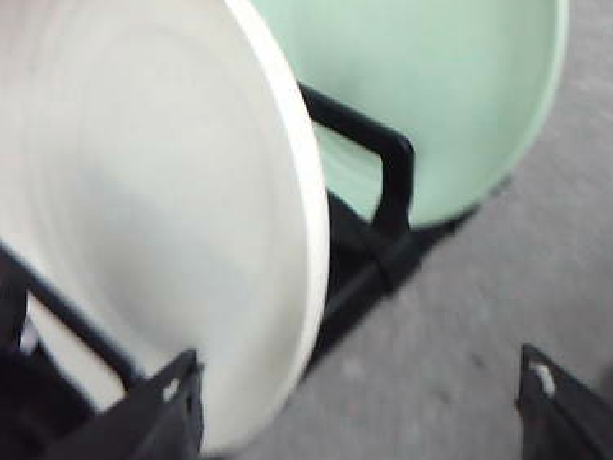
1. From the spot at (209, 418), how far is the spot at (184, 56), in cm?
14.2
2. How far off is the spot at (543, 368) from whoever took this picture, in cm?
11.8
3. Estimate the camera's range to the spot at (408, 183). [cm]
35.0
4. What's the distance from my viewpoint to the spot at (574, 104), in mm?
460
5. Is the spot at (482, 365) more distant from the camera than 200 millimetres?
Yes
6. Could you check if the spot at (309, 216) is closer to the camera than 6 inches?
No
